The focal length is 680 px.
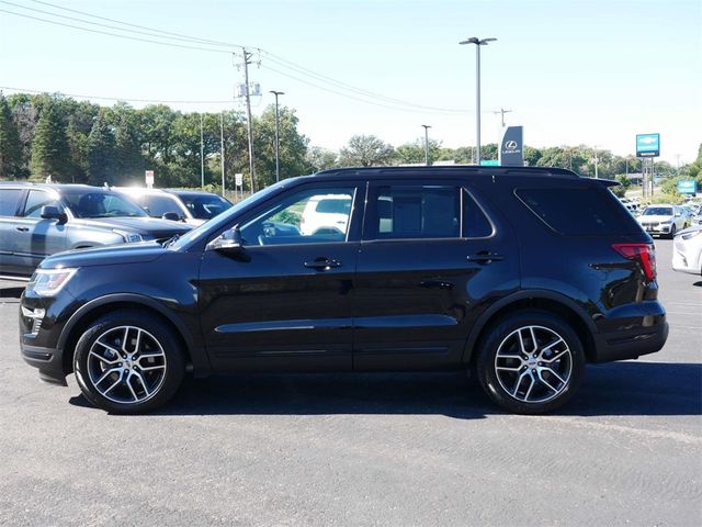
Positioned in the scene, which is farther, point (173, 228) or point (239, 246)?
point (173, 228)

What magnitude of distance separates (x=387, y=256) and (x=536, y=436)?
5.46ft

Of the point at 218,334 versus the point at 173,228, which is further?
the point at 173,228

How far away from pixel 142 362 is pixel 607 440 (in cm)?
342

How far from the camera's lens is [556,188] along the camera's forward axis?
17.7ft

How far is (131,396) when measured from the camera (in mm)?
5203

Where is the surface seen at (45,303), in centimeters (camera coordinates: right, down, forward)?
(-235, 31, 522)

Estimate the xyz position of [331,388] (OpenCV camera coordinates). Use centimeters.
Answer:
(-17, 109, 595)

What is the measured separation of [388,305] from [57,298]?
8.30 feet

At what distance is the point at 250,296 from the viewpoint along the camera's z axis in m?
5.06

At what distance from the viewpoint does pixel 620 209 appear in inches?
213

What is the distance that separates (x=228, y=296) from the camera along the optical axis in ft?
16.6

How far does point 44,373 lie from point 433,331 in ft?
9.95

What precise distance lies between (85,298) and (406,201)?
8.38ft

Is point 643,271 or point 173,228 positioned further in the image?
point 173,228

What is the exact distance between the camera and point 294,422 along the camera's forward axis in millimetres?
5039

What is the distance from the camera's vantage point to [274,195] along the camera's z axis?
5.28 m

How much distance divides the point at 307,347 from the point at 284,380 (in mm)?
1222

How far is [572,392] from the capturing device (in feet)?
17.0

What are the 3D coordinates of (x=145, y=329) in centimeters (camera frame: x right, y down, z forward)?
(-155, 50, 510)

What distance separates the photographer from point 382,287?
16.7 feet
